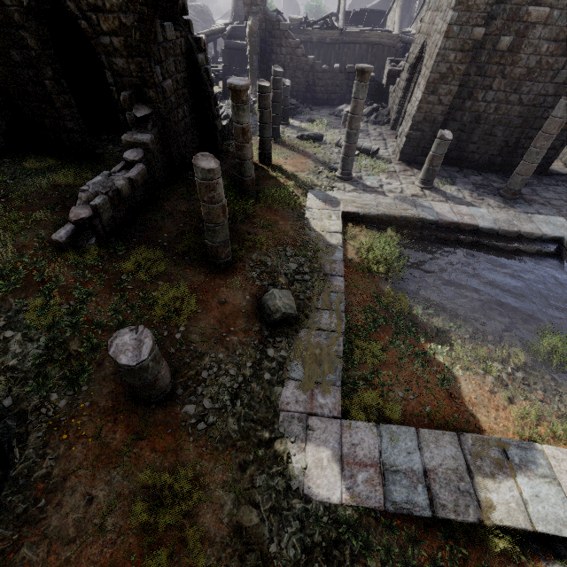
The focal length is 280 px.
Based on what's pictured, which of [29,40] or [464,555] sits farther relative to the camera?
[29,40]

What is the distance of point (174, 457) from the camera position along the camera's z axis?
435 cm

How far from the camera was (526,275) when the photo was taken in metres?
8.90

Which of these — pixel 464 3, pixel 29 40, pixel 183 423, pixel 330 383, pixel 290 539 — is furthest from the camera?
pixel 464 3

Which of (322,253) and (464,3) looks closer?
(322,253)

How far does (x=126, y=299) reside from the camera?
5824 millimetres

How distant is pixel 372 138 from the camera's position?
52.8 ft

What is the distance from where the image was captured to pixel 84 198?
629cm

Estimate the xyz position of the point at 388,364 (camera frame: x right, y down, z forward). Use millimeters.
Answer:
(2314, 1787, 6250)

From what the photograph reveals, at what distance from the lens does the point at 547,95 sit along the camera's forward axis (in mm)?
11711

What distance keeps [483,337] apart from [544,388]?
147 cm

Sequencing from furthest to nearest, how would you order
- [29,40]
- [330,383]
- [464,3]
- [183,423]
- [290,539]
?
1. [464,3]
2. [29,40]
3. [330,383]
4. [183,423]
5. [290,539]

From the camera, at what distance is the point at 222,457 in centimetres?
442

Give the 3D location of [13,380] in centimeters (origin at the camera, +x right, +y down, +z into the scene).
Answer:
(-430, 155, 452)

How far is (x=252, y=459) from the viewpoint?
4582 mm

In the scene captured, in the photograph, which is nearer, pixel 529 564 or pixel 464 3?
pixel 529 564

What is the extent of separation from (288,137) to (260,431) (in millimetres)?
15322

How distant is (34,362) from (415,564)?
6.53m

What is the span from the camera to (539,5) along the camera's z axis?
9.99 metres

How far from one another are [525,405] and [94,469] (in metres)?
7.89

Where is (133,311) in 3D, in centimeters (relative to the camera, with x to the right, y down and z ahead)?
(-299, 56, 565)

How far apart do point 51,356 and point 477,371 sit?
8.44 metres

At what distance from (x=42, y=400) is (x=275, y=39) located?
23.4 m
